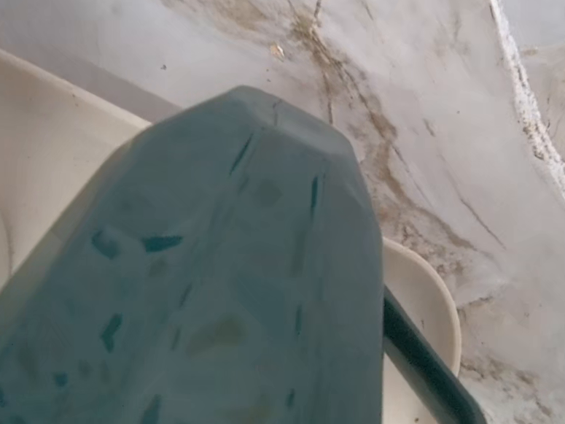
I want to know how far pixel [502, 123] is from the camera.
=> 20.6 cm
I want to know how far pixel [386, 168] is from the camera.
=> 19.4 cm
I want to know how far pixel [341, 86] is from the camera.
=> 19.8 cm
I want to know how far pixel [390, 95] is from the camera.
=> 20.0 cm
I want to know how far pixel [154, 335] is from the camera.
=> 7.6 cm
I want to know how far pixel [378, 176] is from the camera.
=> 19.3 cm
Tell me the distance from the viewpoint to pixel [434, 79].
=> 20.4 cm
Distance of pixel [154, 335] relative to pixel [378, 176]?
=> 13.4 cm
